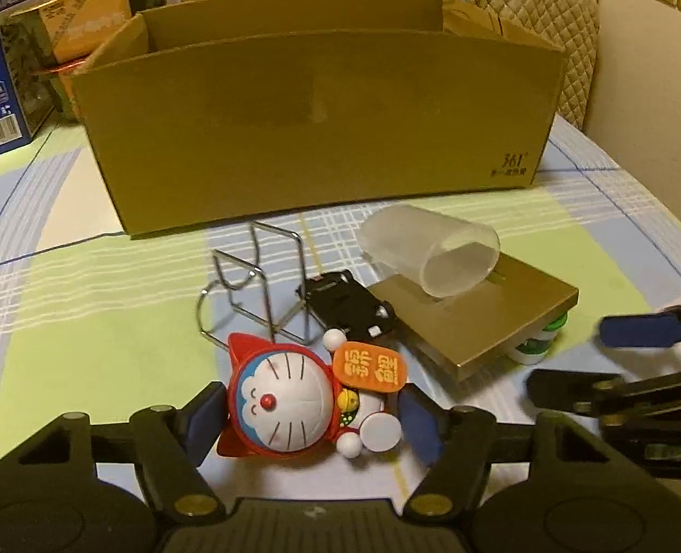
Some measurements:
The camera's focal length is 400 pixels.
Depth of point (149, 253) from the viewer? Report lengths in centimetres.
25.3

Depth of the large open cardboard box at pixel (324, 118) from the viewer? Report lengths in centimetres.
23.1

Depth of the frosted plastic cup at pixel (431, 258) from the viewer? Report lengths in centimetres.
19.5

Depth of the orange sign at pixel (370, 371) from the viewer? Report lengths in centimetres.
14.7

